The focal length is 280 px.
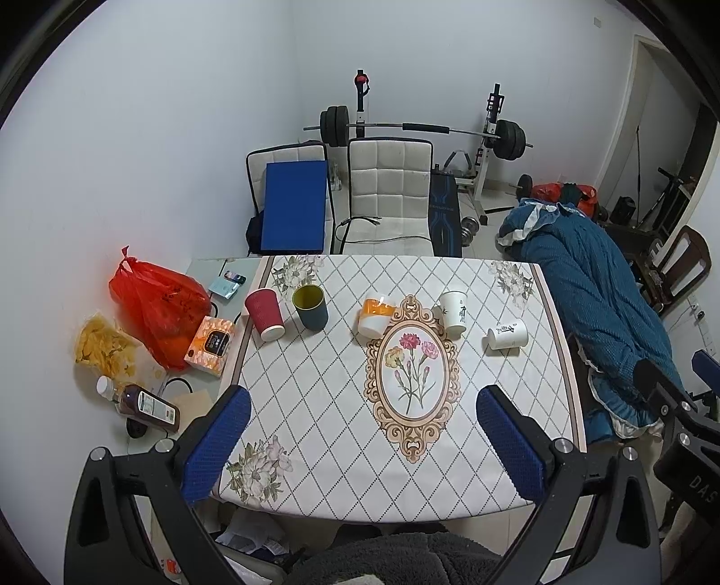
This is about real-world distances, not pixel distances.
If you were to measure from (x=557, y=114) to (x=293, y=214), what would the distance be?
2.454 m

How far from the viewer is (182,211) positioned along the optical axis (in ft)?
2.493

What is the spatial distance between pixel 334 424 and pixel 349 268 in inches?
17.34

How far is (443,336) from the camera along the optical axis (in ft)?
2.167

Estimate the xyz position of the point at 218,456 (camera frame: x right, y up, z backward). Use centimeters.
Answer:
(-5.4, -5.8, -8.2)

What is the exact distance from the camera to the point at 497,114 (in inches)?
61.68

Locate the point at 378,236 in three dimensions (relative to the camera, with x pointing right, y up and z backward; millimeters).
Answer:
(81, 329, -1333)

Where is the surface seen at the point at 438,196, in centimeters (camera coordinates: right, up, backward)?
(59.5, 83.2, -196.7)

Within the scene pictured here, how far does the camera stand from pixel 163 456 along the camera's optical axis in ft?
0.202

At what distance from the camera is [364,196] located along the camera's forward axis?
1.349 m

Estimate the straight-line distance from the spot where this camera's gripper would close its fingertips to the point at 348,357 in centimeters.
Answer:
51.4

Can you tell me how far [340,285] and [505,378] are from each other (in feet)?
1.641

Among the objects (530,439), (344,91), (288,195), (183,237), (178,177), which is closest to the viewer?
(530,439)

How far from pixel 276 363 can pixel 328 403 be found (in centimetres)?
16.2

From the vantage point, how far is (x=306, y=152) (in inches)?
45.43

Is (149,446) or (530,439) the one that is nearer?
(530,439)

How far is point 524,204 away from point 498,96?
0.869 metres

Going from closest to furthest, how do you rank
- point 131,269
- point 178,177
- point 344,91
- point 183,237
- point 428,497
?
point 428,497, point 131,269, point 178,177, point 183,237, point 344,91

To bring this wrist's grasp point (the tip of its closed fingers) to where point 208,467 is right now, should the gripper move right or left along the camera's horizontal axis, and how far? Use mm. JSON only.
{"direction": "left", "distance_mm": 54}

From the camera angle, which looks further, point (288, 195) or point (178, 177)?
point (288, 195)

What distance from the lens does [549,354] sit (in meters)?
0.611

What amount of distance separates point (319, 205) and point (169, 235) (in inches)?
27.34

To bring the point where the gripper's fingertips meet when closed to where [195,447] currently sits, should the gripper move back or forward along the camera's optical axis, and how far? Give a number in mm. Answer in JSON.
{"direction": "back", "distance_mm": 60}

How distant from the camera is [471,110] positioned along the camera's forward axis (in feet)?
5.709

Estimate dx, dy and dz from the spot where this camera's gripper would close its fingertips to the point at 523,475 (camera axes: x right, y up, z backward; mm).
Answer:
(56, -25, 61)

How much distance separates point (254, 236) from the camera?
4.211 ft

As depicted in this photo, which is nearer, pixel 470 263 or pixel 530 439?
pixel 530 439
